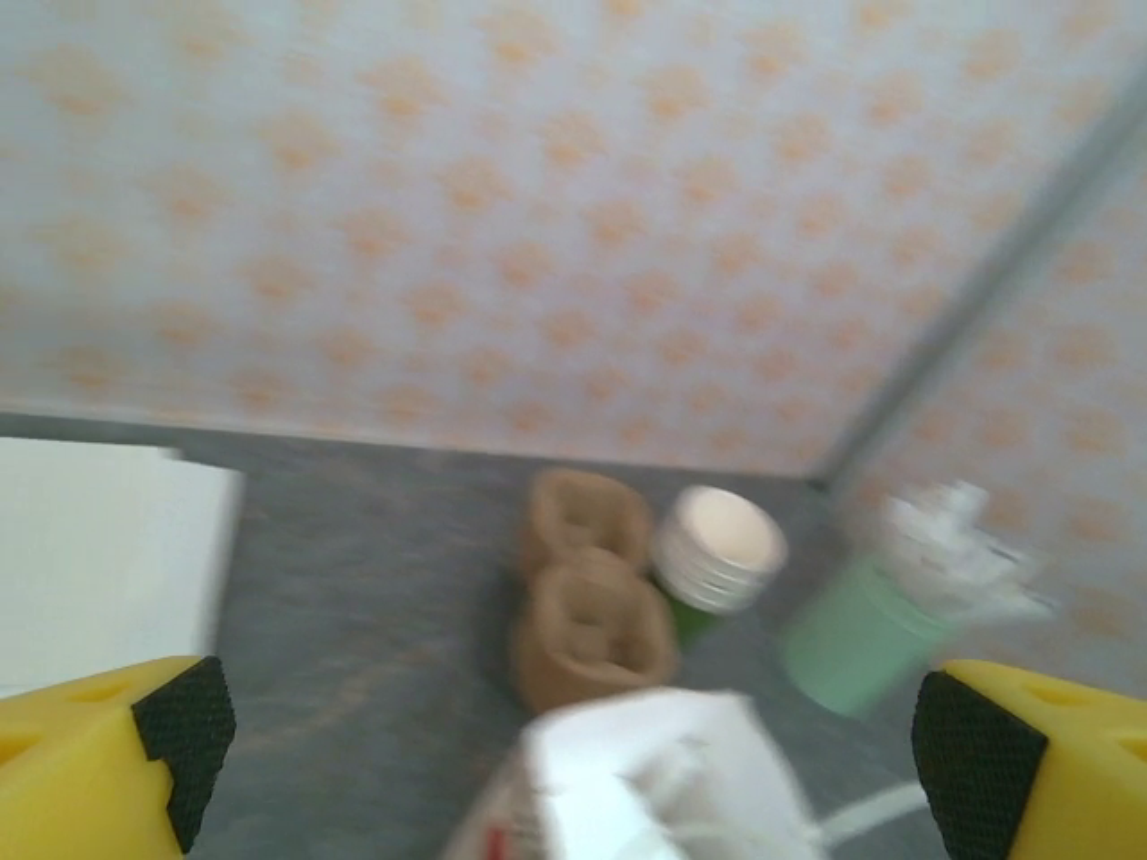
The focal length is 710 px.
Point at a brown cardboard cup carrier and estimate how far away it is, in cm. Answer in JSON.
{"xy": [595, 627], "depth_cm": 57.9}
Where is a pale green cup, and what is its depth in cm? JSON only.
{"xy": [862, 636], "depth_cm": 64.7}
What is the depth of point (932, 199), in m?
0.748
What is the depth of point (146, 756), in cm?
7.7
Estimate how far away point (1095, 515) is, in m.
0.728
